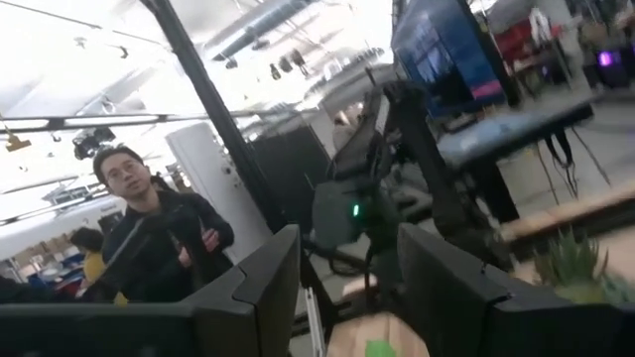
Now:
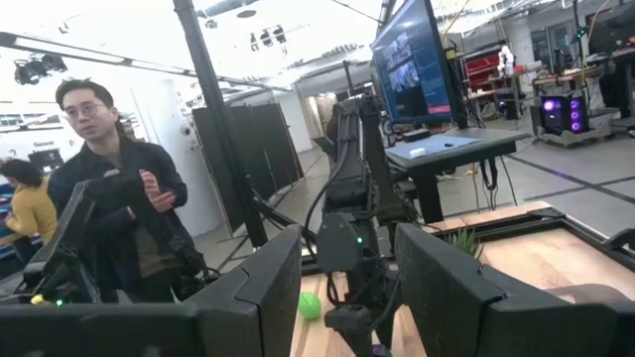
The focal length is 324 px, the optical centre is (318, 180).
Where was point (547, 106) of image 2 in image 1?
[603, 60]
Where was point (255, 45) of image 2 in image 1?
[276, 73]
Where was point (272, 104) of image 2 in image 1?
[303, 127]
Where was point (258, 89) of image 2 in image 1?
[288, 116]
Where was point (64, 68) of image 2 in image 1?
[113, 137]
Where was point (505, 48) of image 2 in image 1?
[535, 11]
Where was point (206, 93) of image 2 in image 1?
[220, 128]
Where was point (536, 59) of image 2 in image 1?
[573, 14]
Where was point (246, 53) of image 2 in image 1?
[269, 84]
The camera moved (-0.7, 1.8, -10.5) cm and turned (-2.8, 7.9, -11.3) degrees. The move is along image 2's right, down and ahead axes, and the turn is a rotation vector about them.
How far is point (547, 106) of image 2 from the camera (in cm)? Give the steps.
Match in image 1: (603, 60)
Lens distortion: small
Corrected for the turn = (603, 60) rotated by (2.8, -7.9, 11.3) degrees = (552, 105)
Shift in x = 552 - 547 = 5 px, too small to triangulate
Estimated depth ≈ 432.3 cm
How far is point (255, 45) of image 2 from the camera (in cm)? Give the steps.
Match in image 1: (276, 73)
Lens distortion: small
Corrected for the turn = (276, 73) rotated by (2.8, -7.9, 11.3) degrees = (253, 41)
Shift in y = 41 - 45 = -4 px, too small to triangulate
Estimated depth ≈ 454.4 cm
